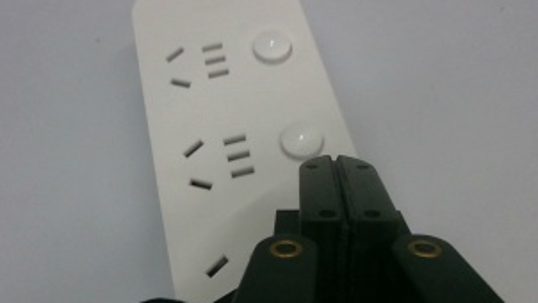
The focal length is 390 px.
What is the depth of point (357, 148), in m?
0.17
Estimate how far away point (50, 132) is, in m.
0.17
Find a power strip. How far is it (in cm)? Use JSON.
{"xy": [214, 127], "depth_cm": 13.4}
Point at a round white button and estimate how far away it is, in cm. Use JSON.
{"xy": [273, 45], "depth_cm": 14.5}
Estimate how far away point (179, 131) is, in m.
0.13
